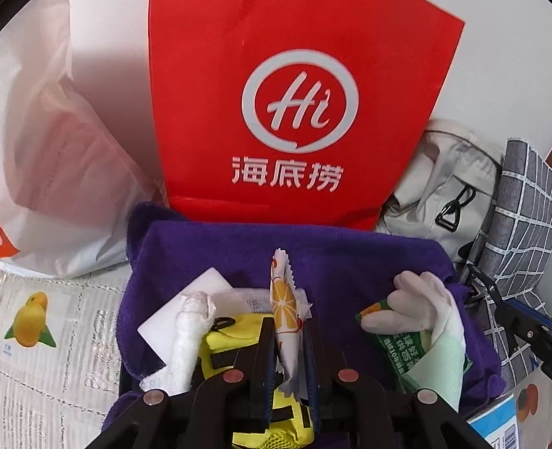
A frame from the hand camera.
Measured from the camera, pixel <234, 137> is 19.4 centimeters away.
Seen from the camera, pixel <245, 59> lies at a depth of 14.8 centimeters.
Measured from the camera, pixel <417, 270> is 26.5 centimeters away.
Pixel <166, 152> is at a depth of 20.2 centimeters.
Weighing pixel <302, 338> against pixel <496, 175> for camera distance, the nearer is pixel <302, 338>.
